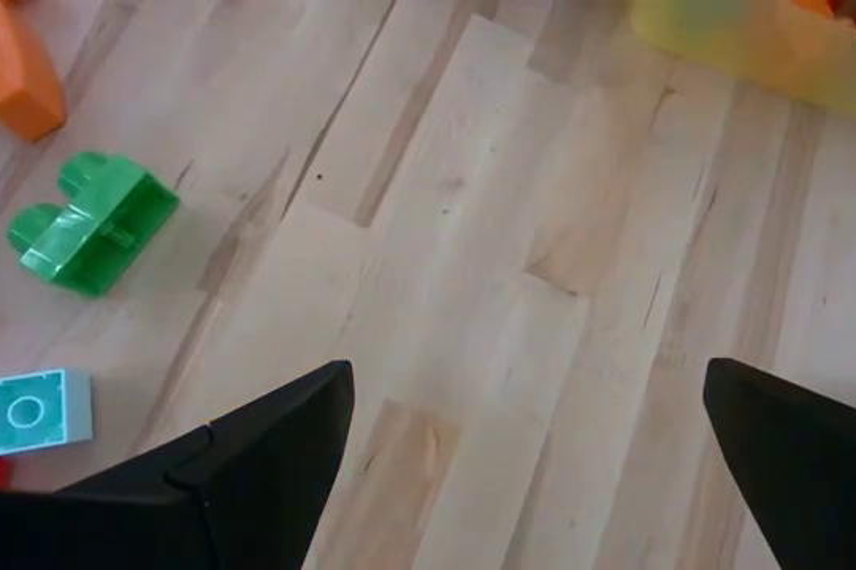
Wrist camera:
Input: A caption banner slides in from one edge of the photo. From which edge, top or bottom, must it come to cover the little teal block at pixel column 34, row 417 before the green block at pixel column 80, row 239?
Output: bottom
Input: To slide the orange block at pixel column 19, row 95 away from the centre of the photo, which side of it should I push, right or left?
Output: right
Input: If this photo were mirrored horizontally, on which side of the gripper would the orange block at pixel column 19, row 95 appear, left or right?
Output: right
Input: Assuming grippers parked at each side edge of the image and the closer one picks things up, will the left gripper pick up the little teal block at pixel column 34, row 417?
Output: yes
Input: Turning the picture 90 degrees clockwise into portrait, which half would hold the little teal block at pixel column 34, row 417, the bottom or top?
Output: top
Input: Do you agree or disagree: the gripper isn't to the right of the green block at pixel column 80, row 239 in the wrist camera image.
Output: disagree
